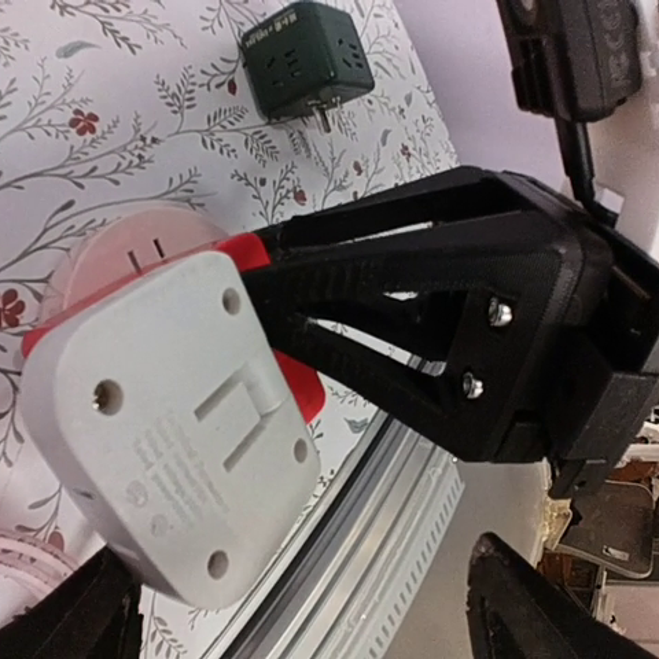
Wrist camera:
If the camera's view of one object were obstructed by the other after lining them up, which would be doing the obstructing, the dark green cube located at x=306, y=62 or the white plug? The white plug.
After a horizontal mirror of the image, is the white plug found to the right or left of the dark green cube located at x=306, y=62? Right.
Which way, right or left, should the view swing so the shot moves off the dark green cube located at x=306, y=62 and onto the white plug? Left.
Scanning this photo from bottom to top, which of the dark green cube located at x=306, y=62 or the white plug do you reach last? The dark green cube.
